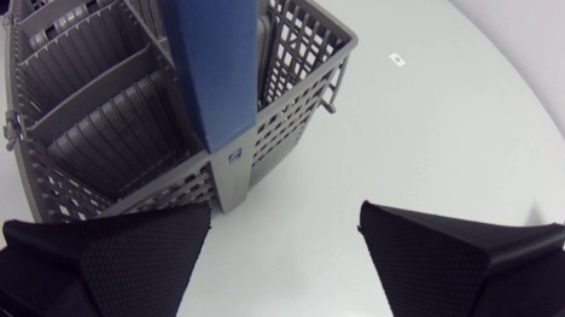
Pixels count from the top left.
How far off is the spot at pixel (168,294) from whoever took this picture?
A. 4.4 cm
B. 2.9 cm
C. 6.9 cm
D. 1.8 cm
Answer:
C
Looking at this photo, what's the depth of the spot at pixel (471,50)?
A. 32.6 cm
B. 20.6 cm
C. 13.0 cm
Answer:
A
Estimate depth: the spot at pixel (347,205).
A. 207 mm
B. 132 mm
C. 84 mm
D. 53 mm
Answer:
A
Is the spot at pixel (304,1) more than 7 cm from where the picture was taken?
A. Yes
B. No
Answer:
A
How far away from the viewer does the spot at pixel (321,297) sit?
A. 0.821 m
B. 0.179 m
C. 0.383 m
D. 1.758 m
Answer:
B
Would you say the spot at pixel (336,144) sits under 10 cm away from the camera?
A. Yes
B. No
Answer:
B
